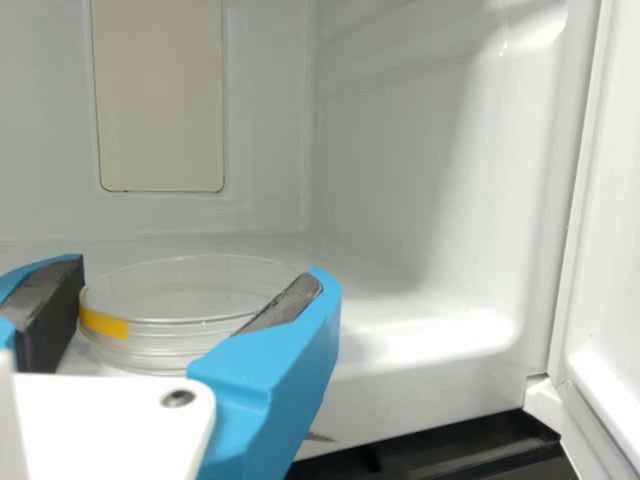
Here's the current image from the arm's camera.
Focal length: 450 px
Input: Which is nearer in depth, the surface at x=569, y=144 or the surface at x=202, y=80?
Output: the surface at x=569, y=144
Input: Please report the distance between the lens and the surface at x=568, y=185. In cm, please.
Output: 16.7cm
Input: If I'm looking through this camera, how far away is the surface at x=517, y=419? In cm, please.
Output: 19.0cm
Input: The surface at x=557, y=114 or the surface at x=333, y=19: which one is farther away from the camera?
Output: the surface at x=333, y=19
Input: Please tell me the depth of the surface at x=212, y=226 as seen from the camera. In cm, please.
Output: 38.1cm
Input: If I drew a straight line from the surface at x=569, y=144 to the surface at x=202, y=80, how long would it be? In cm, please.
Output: 27.4cm
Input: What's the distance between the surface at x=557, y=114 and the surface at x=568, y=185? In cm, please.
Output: 2.6cm
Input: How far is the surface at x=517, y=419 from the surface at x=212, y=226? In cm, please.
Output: 27.2cm
